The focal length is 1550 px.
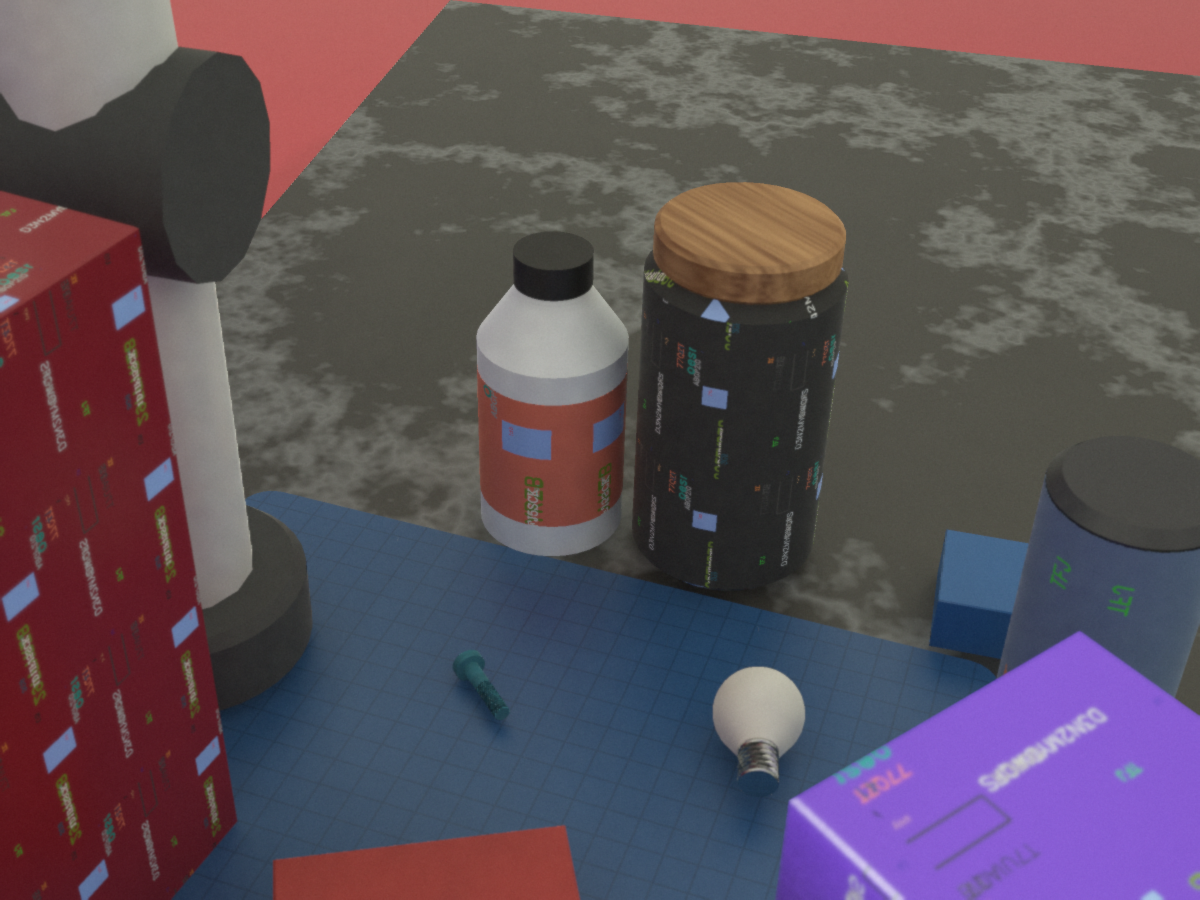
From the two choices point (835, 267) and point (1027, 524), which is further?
point (1027, 524)

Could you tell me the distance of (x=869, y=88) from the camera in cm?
102.0

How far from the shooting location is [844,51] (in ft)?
3.517

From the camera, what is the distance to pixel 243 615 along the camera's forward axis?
0.537 meters

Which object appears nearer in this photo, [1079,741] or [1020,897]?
[1020,897]

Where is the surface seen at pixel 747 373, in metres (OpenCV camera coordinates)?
(0.051, -0.027, 0.541)

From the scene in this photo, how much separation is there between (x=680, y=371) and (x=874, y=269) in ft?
0.992

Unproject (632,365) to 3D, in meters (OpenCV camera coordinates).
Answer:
(0.015, -0.040, 0.739)

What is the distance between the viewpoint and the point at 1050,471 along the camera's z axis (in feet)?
1.488

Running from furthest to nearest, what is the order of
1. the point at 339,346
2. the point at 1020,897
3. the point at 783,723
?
the point at 339,346 → the point at 783,723 → the point at 1020,897

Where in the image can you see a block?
[976,593]

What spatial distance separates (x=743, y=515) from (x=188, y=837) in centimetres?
22.6

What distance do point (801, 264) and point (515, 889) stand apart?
22.4 centimetres

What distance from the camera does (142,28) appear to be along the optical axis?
424mm

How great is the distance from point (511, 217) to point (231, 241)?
0.399 metres

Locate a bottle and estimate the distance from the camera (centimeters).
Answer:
(552, 403), 57.8 centimeters

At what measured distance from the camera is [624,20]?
3.642 ft

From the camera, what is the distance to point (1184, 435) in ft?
2.304

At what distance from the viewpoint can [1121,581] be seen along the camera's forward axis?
1.429ft
